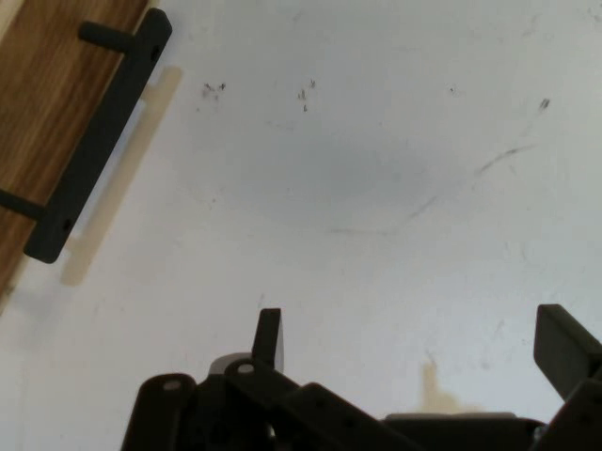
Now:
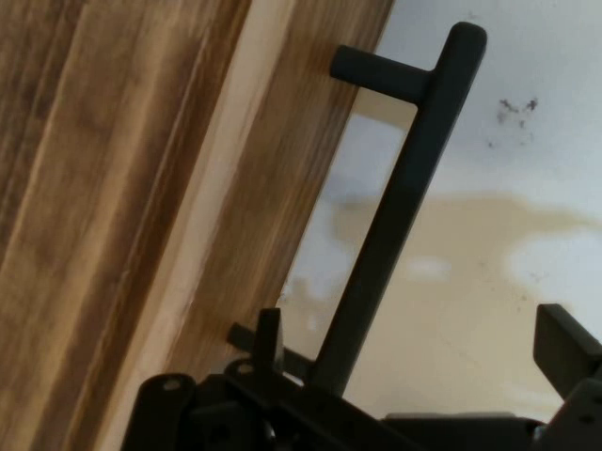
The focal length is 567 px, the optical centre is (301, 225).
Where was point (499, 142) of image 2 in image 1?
[202, 107]
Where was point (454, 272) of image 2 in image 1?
[171, 187]
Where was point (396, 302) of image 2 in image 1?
[132, 210]
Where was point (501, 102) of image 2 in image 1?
[205, 85]
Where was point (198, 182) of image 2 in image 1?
out of view
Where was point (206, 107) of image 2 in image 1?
out of view
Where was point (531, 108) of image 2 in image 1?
[222, 88]
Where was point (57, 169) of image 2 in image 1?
out of view
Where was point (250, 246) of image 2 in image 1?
[9, 126]
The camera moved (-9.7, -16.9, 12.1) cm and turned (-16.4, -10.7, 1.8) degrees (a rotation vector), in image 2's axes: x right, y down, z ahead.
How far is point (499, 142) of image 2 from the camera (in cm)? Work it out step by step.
Same point in image 1: (202, 107)
Lens distortion: small
With the camera's turn undone = (202, 107) rotated by (16.4, 10.7, -1.8) degrees = (298, -73)
Parallax in y = -73 - 142 = -215 px
Pixels from centre = -73 - 225 = -298 px
Depth = (focal length * move down - pixels from centre * move ahead) / parallax = (567 * (-16.9) - (-298) * 12.1) / (-215) = (-9582.3 - (-3605.8)) / (-215) = -5976.5 / (-215) = 27.8 cm
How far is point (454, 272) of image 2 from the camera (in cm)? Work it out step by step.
Same point in image 1: (171, 187)
Lens distortion: small
With the camera's turn undone = (171, 187) rotated by (16.4, 10.7, -1.8) degrees = (271, 22)
Parallax in y = 22 - 272 = -250 px
Pixels from centre = 22 - 225 = -203 px
Depth = (focal length * move down - pixels from centre * move ahead) / parallax = (567 * (-16.9) - (-203) * 12.1) / (-250) = (-9582.3 - (-2456.3)) / (-250) = -7126 / (-250) = 28.5 cm
